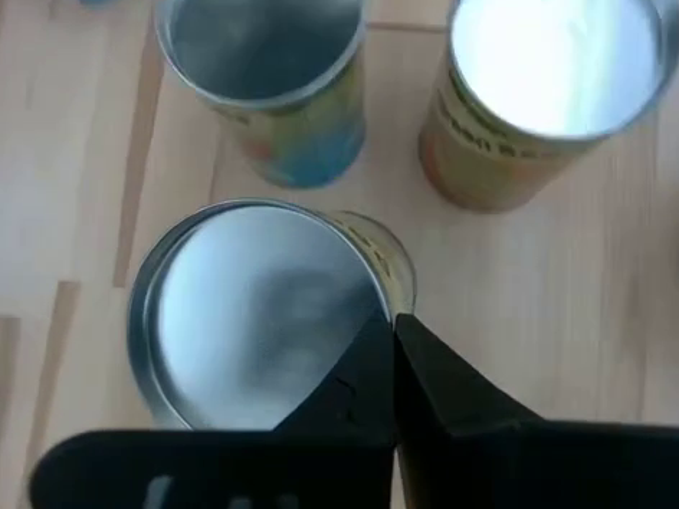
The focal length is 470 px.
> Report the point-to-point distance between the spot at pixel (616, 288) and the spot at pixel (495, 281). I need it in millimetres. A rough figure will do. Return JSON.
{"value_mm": 69}
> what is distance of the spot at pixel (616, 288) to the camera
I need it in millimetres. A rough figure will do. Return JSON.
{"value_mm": 270}
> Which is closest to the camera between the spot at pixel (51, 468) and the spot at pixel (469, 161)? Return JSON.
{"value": "spot at pixel (51, 468)"}
